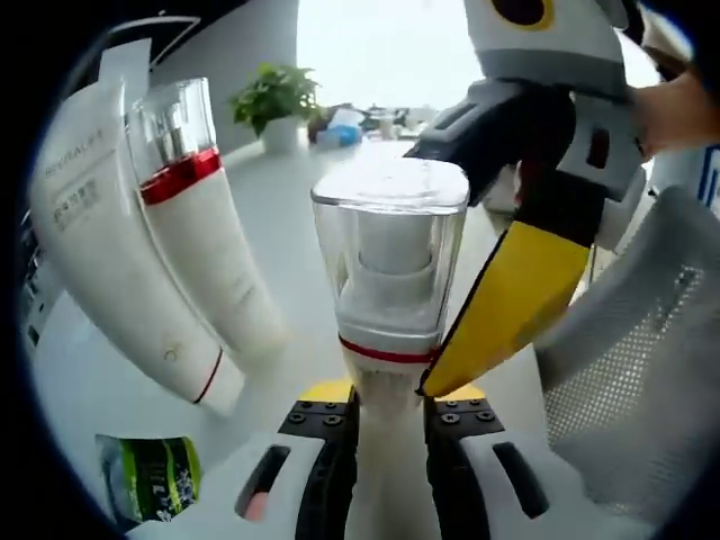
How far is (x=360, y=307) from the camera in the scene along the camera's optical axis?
60 mm

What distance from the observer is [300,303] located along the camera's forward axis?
17.9 centimetres

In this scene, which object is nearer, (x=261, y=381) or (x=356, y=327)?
(x=356, y=327)

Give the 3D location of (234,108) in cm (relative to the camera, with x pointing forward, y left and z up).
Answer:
(56.0, 52.2, 59.3)

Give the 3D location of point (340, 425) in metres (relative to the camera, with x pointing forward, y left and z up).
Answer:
(0.071, 0.015, -0.052)

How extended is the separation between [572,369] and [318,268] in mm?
223

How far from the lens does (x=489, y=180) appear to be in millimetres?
85

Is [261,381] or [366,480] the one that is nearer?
[366,480]

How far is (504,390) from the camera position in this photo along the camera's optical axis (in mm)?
120

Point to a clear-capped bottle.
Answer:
[388,264]

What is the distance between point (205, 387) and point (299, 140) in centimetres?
87.9

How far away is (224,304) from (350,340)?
0.079 meters

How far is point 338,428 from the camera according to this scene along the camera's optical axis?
6.9cm

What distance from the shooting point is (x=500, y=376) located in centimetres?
12.8

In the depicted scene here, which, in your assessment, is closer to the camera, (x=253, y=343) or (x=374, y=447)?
(x=374, y=447)

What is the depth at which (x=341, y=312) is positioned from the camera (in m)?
0.063

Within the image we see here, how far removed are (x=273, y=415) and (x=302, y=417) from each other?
0.060m

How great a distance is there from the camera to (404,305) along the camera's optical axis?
58 mm

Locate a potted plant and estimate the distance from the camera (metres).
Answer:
[276, 104], 0.573 metres
